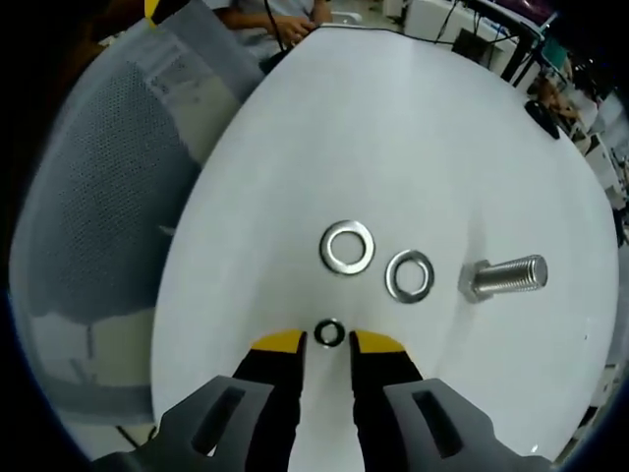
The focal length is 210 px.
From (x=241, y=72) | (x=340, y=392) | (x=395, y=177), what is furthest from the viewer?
(x=241, y=72)

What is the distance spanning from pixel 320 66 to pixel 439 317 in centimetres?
28.3

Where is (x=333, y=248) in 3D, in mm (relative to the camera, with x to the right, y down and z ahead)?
(7, 5, 134)

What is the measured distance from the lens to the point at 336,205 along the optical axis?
141mm

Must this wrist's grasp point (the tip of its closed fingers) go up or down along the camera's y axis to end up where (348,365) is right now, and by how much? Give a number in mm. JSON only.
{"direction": "down", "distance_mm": 18}

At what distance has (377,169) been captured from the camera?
0.146m

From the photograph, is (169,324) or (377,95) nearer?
(169,324)

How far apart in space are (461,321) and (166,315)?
0.746ft

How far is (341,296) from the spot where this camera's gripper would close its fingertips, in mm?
28

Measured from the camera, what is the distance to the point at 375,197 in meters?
0.141

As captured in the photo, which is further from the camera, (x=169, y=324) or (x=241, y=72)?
(x=241, y=72)

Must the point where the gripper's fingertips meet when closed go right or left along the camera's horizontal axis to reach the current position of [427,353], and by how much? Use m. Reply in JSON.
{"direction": "right", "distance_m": 0.068}

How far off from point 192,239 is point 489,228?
9.50 inches

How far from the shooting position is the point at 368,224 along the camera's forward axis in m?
0.137

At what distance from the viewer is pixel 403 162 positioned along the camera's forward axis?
147mm

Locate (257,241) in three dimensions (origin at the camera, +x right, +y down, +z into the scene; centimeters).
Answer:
(-4.4, 0.1, 13.8)

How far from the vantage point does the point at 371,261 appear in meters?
0.131

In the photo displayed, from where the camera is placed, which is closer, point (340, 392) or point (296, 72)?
point (340, 392)

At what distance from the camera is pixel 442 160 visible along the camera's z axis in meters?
0.147

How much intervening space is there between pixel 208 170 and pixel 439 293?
0.206m

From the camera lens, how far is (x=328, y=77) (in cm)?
17.9

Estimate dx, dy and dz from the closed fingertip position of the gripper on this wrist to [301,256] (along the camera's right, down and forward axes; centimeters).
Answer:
(-1.7, -5.2, 0.8)

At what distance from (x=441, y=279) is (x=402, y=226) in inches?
1.84

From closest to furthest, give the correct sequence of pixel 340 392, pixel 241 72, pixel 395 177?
1. pixel 340 392
2. pixel 395 177
3. pixel 241 72

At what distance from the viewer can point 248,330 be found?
12.3 cm

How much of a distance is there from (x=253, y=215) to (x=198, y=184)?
6.6cm

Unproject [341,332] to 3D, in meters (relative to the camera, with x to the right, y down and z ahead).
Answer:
(0.012, 0.058, 0.121)
